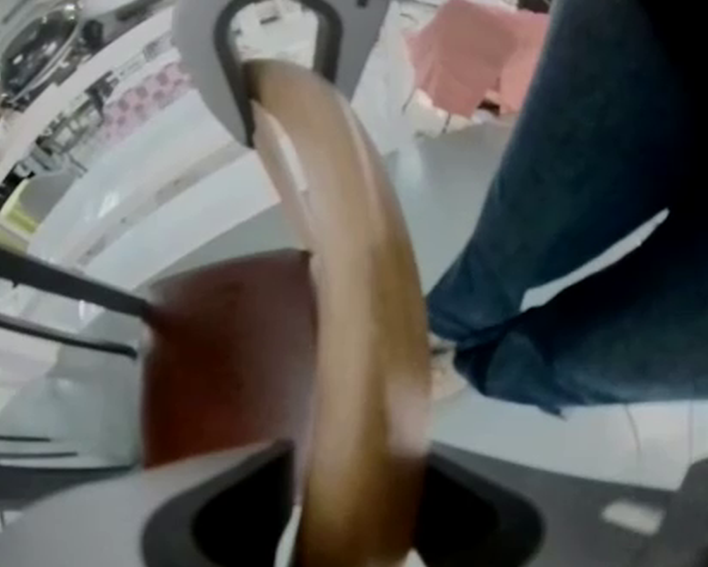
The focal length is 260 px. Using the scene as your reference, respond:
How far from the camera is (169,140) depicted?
0.77 m

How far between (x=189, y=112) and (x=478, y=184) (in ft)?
3.86

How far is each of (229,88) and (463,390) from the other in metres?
0.80

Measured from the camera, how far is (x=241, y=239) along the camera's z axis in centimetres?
95.6

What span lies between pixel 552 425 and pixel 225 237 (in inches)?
51.69

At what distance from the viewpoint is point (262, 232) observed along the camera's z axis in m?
0.95

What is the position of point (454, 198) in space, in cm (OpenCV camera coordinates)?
(38.2, -32.8, 94.6)

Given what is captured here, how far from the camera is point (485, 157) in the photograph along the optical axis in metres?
1.02

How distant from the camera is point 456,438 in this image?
2.021ft

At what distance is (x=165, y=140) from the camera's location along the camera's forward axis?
30.73 inches

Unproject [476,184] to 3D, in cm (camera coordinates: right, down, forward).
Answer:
(48.6, -39.8, 96.1)

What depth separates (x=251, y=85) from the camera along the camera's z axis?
119 mm

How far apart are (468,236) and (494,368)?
53.5 centimetres

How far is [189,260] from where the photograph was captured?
95.3 centimetres

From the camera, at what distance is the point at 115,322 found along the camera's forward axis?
0.87 m

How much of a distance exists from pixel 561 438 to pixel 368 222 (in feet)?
2.96

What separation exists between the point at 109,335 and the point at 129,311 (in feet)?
2.44

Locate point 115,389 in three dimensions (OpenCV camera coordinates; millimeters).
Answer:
(-962, 405, 746)
